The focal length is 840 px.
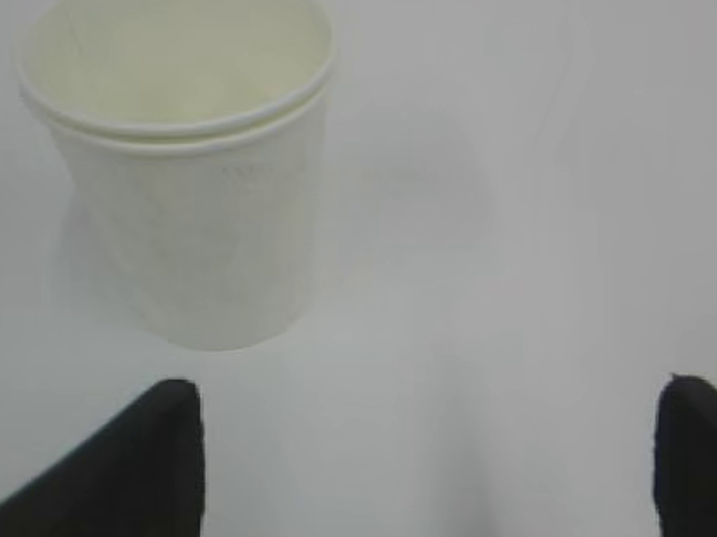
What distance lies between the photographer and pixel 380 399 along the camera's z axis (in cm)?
23.0

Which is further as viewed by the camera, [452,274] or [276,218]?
[452,274]

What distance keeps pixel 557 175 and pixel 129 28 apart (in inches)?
5.89

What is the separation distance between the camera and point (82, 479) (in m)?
0.09

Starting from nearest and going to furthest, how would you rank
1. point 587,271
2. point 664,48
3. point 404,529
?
point 404,529, point 587,271, point 664,48

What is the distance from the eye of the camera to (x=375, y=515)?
8.17 inches

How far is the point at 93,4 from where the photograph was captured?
21.6cm

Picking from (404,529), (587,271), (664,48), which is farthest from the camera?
(664,48)

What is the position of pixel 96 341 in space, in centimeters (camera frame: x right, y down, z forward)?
(-7.4, 2.0, 24.6)

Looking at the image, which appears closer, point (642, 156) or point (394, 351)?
point (394, 351)

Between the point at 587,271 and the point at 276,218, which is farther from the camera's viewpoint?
the point at 587,271

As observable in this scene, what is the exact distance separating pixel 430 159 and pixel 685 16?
155 mm

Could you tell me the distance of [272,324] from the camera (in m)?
0.24

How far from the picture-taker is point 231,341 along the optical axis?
0.24 m

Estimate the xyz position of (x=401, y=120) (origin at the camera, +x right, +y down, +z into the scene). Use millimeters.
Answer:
(16, -56, 314)

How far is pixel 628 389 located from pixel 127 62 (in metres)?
0.16

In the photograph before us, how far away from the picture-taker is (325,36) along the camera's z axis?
207mm

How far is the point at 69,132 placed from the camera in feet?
0.60

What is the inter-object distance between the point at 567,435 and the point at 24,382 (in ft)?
0.48

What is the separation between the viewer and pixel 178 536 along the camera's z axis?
11.3 cm

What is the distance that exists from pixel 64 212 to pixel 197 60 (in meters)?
0.08

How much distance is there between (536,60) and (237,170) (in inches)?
7.61

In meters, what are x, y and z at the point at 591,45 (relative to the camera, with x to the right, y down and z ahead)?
(0.099, -0.095, 0.348)
